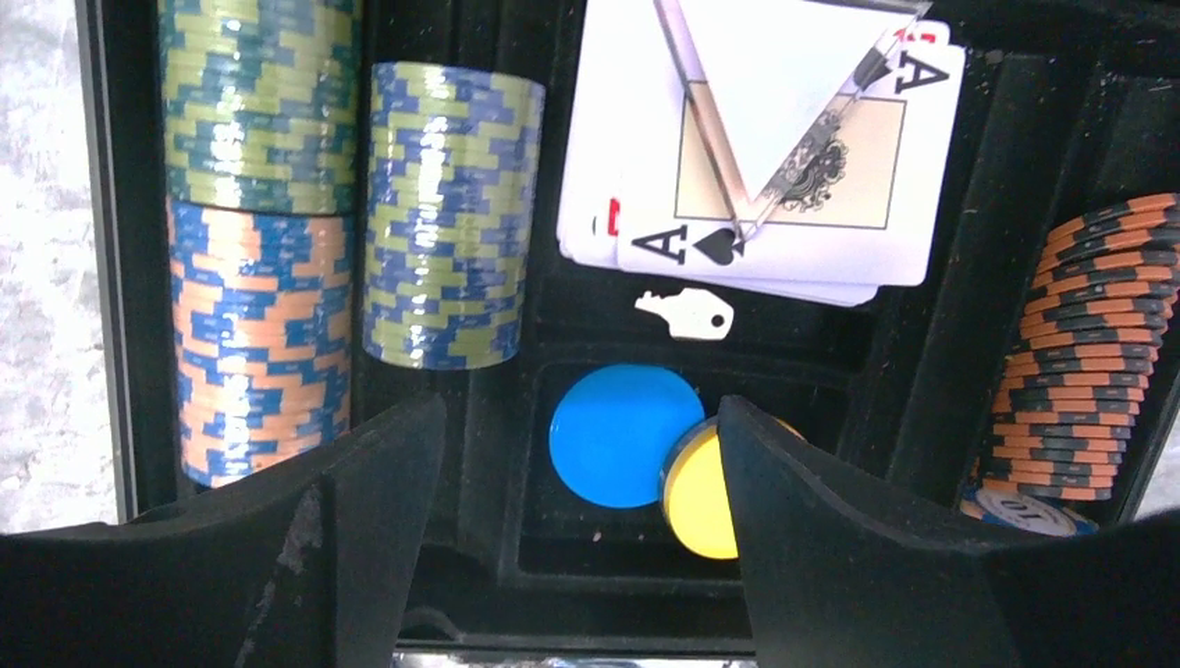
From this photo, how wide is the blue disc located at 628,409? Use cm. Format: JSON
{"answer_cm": 3.8}
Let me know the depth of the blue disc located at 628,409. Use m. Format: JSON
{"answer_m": 0.185}
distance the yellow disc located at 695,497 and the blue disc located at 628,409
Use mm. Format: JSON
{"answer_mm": 34}
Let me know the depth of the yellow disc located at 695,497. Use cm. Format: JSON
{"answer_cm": 18.4}
